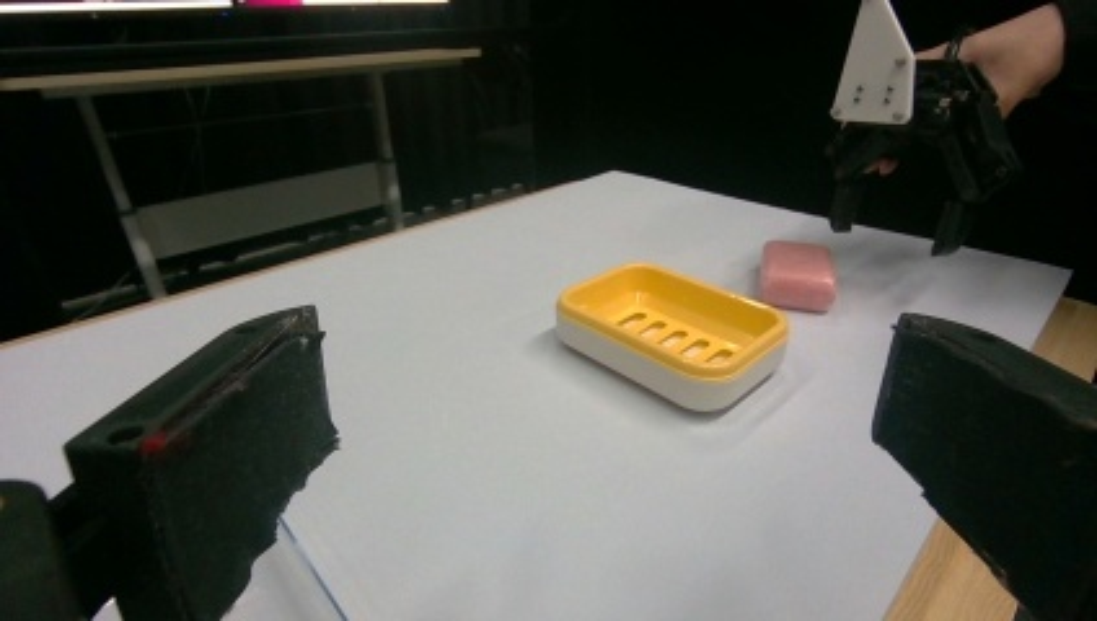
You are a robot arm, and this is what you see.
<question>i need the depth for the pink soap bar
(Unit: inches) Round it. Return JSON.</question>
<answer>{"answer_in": 16}</answer>
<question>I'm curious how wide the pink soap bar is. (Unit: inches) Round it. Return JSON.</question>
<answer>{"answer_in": 2}</answer>
